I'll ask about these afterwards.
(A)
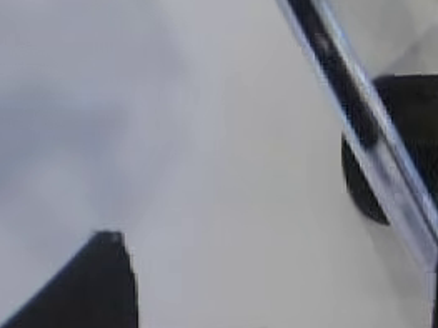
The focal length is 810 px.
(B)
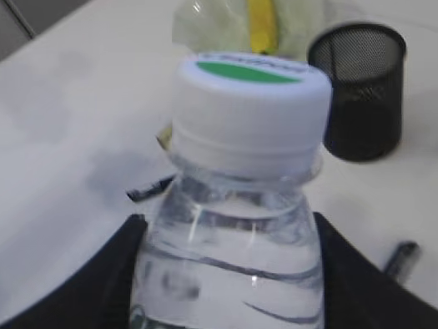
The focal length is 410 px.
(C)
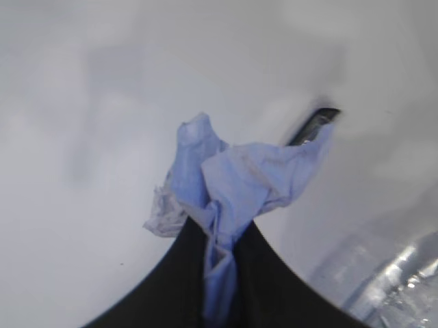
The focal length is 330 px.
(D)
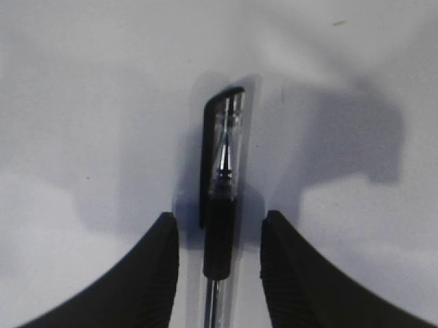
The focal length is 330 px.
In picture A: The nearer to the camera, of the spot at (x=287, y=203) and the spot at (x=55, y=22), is the spot at (x=55, y=22).
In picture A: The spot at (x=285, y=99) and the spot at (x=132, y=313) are 28.1cm apart.
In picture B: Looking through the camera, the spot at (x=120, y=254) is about 9.4cm away.
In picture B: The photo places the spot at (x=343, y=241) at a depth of 9.9cm.
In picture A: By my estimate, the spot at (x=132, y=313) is 11.9cm from the camera.
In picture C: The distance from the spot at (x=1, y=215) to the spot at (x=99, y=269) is 7.0cm.
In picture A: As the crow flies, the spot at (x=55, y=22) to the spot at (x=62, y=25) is 0.3cm.
